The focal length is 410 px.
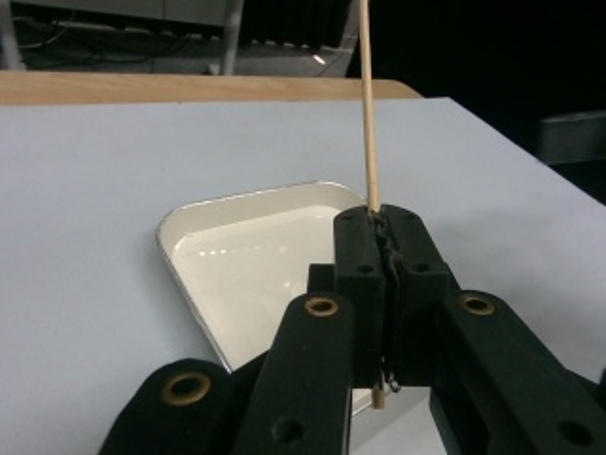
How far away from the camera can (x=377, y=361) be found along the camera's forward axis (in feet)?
0.259

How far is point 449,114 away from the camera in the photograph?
534mm

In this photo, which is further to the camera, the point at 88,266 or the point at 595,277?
the point at 595,277

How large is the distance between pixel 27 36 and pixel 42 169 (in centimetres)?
173.5

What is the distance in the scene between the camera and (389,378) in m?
0.083

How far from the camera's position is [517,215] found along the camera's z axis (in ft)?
1.255

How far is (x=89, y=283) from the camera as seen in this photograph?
21.7 cm

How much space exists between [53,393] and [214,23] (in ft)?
5.658

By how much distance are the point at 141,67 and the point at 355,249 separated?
1.900 meters

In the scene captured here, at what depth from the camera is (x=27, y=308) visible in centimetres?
20.0

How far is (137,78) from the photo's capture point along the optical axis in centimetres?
43.2

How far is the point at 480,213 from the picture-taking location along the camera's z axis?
36.8 cm

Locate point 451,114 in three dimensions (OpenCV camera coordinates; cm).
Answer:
(19.9, -15.1, 53.6)

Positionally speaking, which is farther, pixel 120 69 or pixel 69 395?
pixel 120 69

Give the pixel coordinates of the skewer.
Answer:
[366, 105]

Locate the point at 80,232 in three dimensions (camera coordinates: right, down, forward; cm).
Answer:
(-12.4, 0.3, 24.0)

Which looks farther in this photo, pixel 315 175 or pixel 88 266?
pixel 315 175
